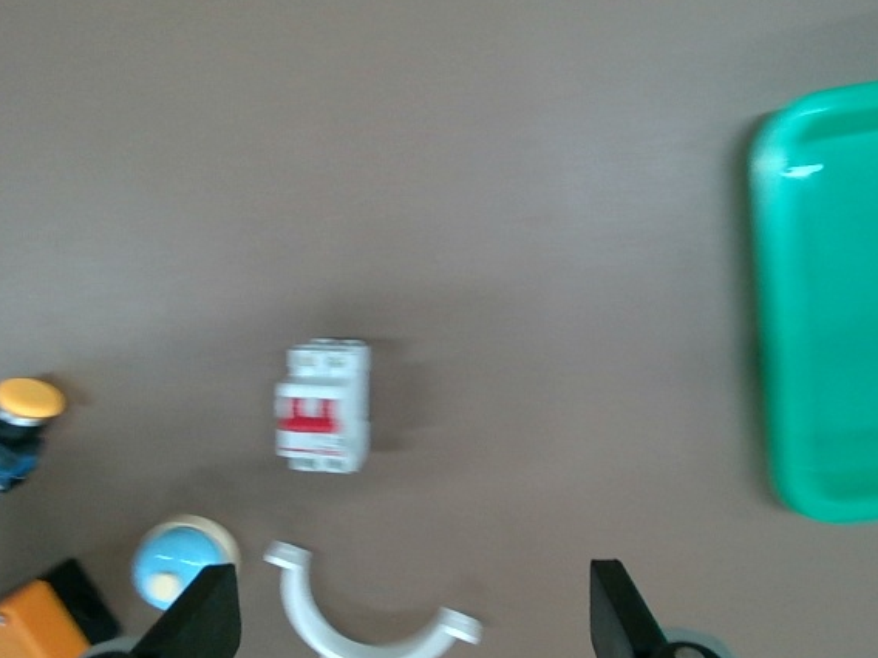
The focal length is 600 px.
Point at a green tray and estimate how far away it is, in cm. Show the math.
Position in the image: (846, 166)
Edges: (847, 87), (847, 521)
Size in the image = 521 - 87 = 434 px
Physical size ≈ 26.3 cm
Depth = focal length * physical size / size in the image = 600 * 26.3 / 434 = 36.4 cm
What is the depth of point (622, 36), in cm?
36.0
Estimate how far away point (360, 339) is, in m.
0.40
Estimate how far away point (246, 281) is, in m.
0.40
